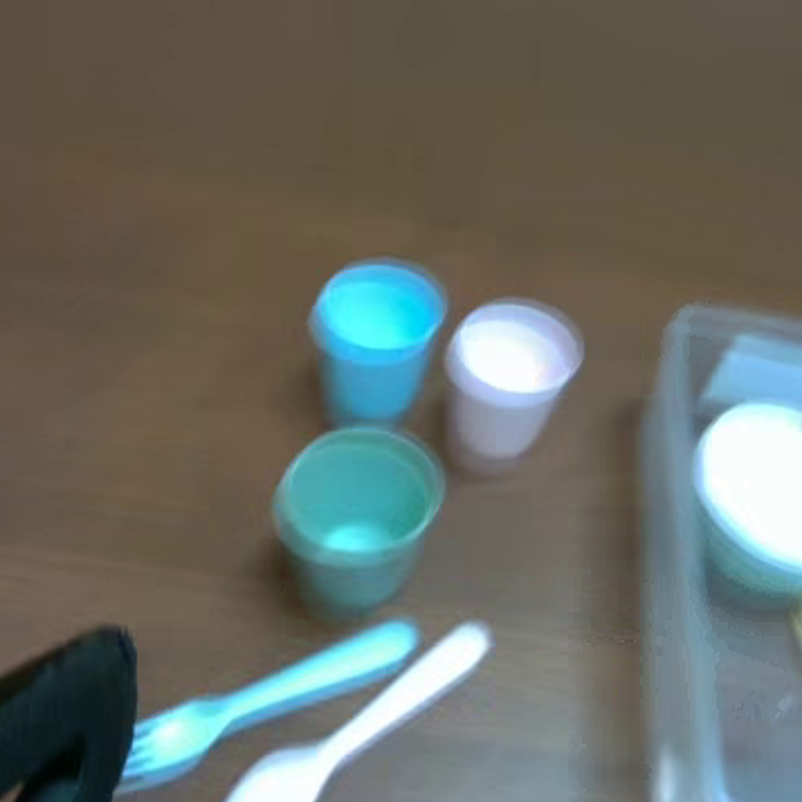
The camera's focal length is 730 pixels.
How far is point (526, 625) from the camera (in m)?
0.43
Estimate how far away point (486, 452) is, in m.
0.49
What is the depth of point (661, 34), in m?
0.54
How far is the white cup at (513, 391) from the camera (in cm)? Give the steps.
Physical size ≈ 7.1 cm
Edges: (448, 353), (549, 412)
Apparent size = √((549 − 448)² + (412 − 353)²) = 117 px
Depth = focal length × physical size / apparent size = 730 × 7.1 / 117 = 44.3 cm
